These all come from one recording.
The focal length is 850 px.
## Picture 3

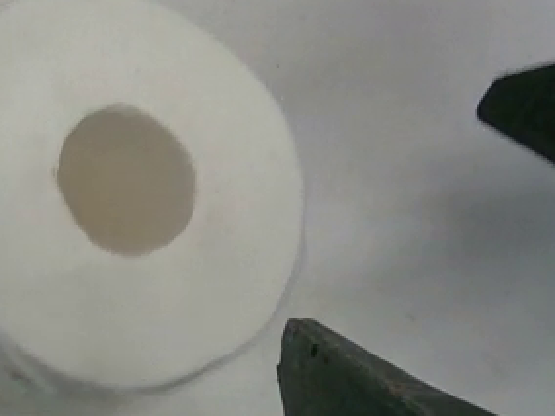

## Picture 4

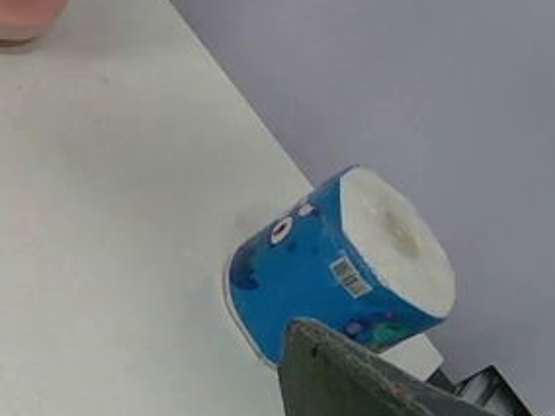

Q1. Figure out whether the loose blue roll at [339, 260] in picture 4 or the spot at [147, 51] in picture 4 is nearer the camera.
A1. Looks like the loose blue roll at [339, 260] in picture 4.

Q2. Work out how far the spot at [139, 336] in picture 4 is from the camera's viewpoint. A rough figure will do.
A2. The camera is 489 millimetres from the spot at [139, 336] in picture 4.

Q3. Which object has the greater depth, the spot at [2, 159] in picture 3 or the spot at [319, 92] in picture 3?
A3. I'd go with the spot at [319, 92] in picture 3.

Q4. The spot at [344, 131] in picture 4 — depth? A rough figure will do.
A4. Depth: 811 millimetres.

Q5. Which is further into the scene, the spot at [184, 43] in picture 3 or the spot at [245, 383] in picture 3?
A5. It's the spot at [245, 383] in picture 3.

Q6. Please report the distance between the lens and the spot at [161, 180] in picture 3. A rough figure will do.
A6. Maybe 229 millimetres.

